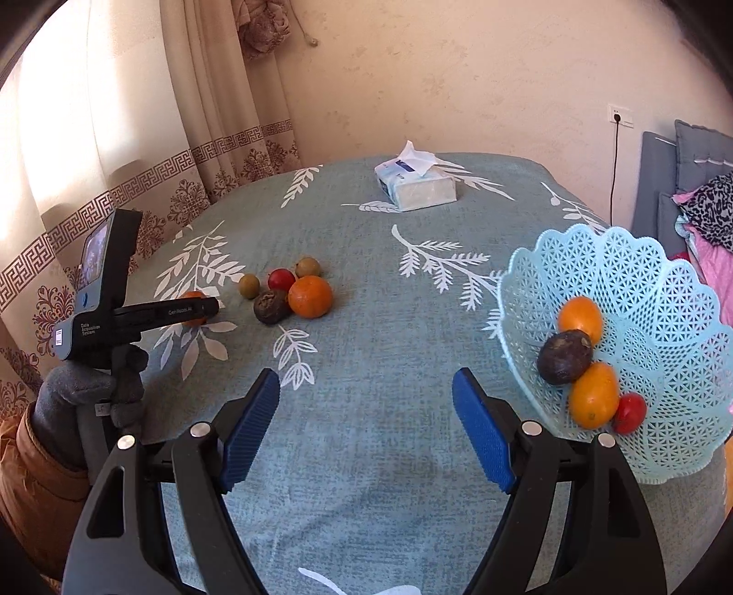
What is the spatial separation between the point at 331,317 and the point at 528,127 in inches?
47.13

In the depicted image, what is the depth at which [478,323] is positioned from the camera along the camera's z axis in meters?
0.21

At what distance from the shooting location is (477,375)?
0.18 metres

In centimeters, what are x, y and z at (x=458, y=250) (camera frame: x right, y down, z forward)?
(10.3, -5.5, 29.1)

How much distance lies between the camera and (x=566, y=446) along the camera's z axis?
64 millimetres

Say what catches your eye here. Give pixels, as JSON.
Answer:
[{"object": "pale blue lattice basket", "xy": [642, 275]}]

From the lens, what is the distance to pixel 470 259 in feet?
0.91

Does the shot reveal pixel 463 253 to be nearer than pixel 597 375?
No

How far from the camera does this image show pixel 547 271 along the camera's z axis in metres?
0.19

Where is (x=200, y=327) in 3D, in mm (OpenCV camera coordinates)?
(-178, 29, 272)

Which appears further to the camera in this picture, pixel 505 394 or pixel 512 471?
pixel 505 394

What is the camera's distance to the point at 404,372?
0.19 m

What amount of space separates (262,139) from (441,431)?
3.058ft

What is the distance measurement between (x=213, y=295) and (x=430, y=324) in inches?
10.20

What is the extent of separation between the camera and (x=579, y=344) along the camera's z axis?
0.422 ft

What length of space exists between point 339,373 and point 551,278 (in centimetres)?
18.6

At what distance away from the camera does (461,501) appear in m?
0.11

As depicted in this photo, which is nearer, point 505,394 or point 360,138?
point 505,394
